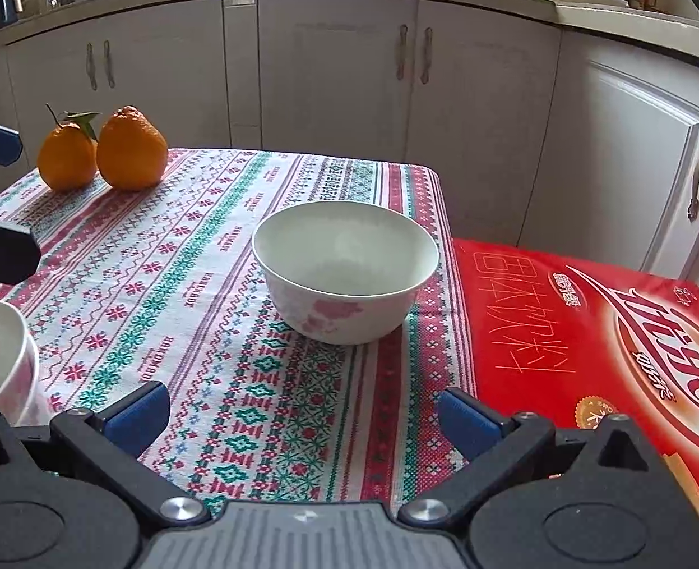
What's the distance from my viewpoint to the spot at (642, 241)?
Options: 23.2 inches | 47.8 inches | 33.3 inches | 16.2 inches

23.2 inches

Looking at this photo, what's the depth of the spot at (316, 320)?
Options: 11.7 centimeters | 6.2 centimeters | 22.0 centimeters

22.0 centimeters

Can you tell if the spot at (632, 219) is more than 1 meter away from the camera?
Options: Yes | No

No

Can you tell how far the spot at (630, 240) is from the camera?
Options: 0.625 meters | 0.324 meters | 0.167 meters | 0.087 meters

0.625 meters

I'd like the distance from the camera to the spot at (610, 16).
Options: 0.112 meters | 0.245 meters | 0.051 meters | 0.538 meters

0.538 meters

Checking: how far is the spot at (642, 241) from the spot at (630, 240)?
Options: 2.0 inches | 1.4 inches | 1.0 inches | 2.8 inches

1.4 inches

